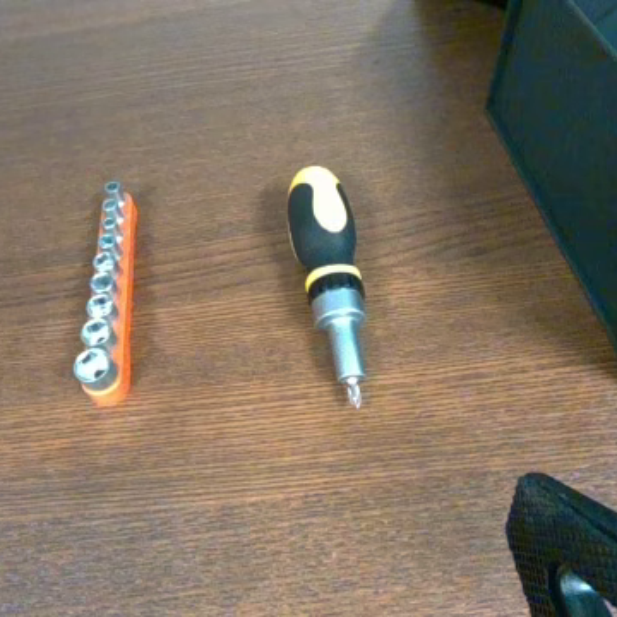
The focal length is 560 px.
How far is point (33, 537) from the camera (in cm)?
21.2
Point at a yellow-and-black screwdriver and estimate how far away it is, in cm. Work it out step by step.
Position in the image: (321, 215)
Opposite edges: (306, 291), (362, 282)
Apparent size = √((362 - 306)² + (291 - 282)²) = 57 px
True size ≈ 2.4 cm
Distance from the camera = focal length · true size / apparent size = 560 · 2.4 / 57 = 23.6 cm
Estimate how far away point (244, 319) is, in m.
0.257
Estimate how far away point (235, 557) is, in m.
0.199
